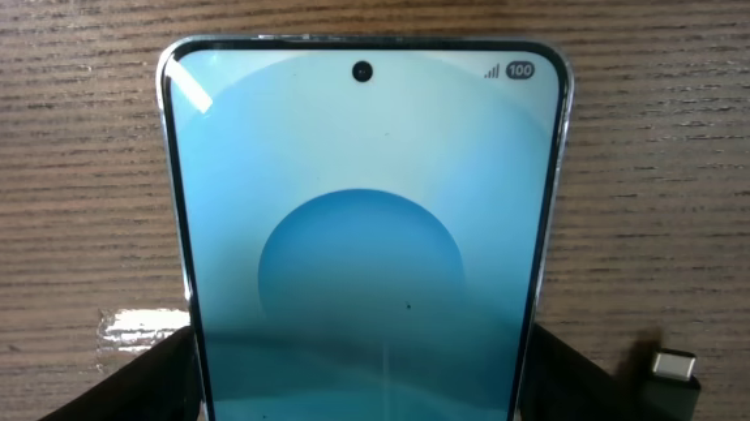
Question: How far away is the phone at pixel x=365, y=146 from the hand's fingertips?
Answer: Around 49 mm

